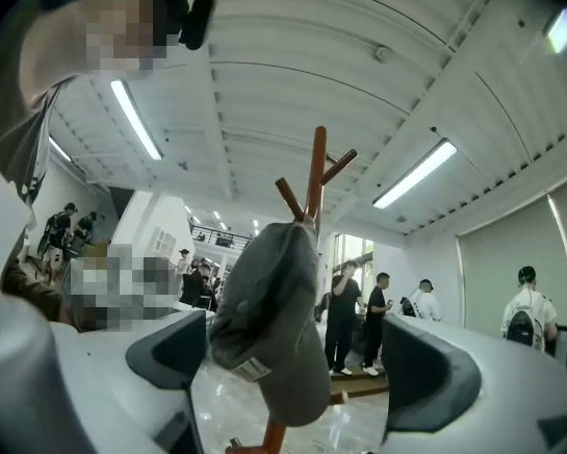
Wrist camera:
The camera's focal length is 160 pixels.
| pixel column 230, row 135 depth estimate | 1.8 metres |
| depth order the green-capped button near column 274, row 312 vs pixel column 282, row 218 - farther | not in frame |
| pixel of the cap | column 276, row 327 |
